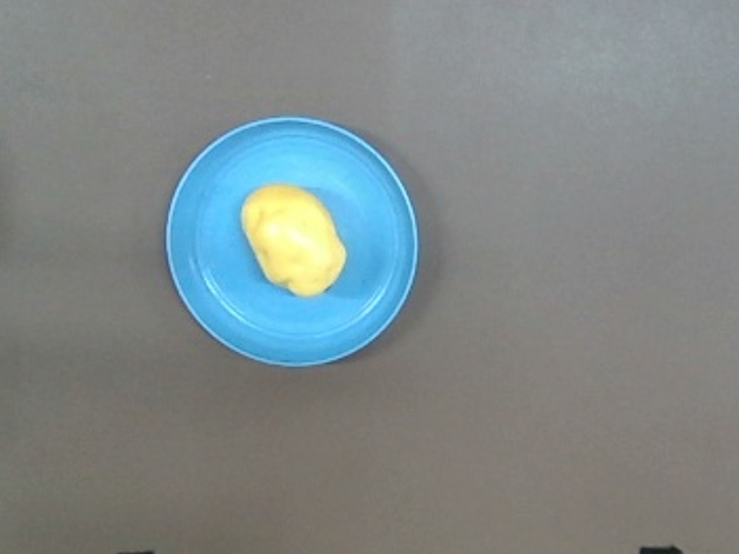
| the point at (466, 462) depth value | 0.697 m |
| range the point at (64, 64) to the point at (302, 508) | 0.417 m |
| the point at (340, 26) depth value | 0.643 m |
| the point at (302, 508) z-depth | 0.720 m |
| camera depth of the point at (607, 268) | 0.655 m |
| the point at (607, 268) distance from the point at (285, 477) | 0.328 m |
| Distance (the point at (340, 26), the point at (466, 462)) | 0.375 m |
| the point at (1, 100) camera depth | 0.682 m |
